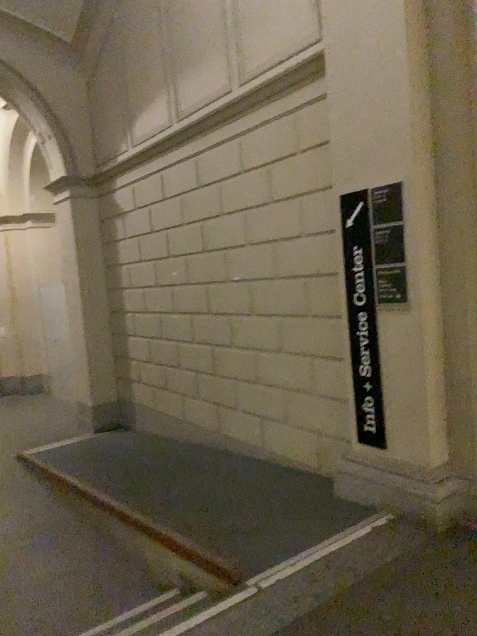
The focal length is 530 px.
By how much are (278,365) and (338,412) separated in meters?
0.64

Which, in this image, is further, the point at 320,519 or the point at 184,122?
the point at 184,122

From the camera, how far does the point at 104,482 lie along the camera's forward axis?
13.6 ft

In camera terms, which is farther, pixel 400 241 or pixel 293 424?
pixel 293 424

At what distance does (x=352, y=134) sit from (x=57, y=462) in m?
3.85

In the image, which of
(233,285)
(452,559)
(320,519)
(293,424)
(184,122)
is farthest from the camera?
(184,122)

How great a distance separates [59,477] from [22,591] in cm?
130

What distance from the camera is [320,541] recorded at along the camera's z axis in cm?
272

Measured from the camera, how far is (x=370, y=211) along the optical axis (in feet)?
9.67

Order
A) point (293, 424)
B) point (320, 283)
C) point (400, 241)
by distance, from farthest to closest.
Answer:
point (293, 424), point (320, 283), point (400, 241)

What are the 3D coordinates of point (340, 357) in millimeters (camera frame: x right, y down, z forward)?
(684, 311, 3508)

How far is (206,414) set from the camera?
16.3 feet

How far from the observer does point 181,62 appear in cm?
482

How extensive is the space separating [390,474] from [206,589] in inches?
46.2

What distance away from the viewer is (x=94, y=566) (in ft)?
11.1

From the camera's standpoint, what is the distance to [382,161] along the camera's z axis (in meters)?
2.85

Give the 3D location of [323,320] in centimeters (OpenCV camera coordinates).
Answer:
(58, 6, 358)

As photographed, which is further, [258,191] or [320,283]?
[258,191]

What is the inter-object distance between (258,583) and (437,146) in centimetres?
234

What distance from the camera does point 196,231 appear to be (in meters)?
4.76

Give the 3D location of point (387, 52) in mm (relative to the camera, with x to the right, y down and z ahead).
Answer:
(785, -1354, 2760)

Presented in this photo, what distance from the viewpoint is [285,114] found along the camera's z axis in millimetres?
3660

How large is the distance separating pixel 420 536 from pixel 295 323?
162 cm
